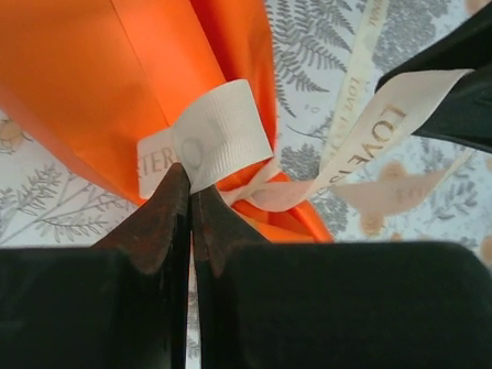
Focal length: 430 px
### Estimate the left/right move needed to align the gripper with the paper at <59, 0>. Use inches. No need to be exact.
left by 2 inches

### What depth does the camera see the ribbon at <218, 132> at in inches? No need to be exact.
5 inches

